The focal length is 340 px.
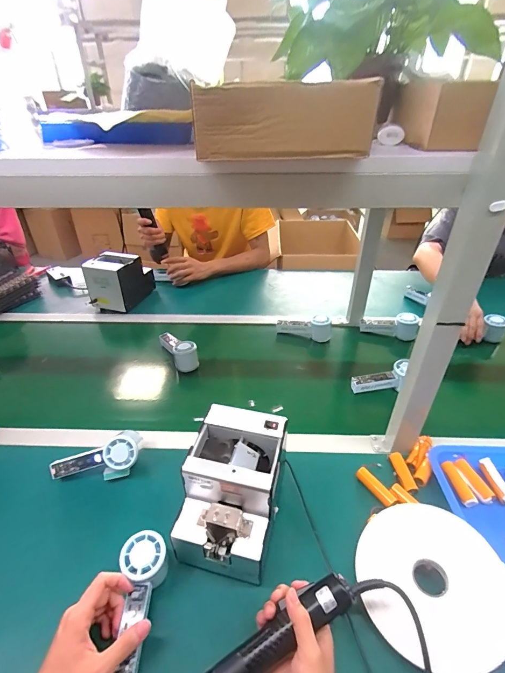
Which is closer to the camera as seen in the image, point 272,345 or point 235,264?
point 272,345

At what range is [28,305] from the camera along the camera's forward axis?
1116 mm

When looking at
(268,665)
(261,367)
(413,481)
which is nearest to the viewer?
(268,665)

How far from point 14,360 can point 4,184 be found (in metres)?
0.652

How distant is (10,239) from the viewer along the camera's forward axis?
1.407 meters

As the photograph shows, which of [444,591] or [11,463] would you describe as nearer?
[444,591]

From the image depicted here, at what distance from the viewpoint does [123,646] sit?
1.255 feet

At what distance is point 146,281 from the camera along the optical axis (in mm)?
1140

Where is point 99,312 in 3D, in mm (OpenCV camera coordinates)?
(-484, -77, 1075)

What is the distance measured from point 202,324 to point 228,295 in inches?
6.88

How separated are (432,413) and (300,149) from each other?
94.7cm

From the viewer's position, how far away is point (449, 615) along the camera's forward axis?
411 mm

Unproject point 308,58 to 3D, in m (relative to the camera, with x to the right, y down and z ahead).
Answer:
(0.076, -0.381, 0.461)

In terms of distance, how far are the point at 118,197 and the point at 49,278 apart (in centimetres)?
99.5

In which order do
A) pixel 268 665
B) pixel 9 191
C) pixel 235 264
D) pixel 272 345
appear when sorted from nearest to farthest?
pixel 268 665 < pixel 9 191 < pixel 272 345 < pixel 235 264

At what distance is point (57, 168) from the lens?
0.410m

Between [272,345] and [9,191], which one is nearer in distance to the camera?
[9,191]

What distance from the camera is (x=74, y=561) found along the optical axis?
1.894 ft

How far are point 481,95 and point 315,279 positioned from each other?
3.005ft

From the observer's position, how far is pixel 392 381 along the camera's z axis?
0.771 meters

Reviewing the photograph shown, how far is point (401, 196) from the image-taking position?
0.439 metres

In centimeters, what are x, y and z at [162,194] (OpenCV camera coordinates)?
(-11.3, -17.9, 42.5)

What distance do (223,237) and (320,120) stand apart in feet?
3.436
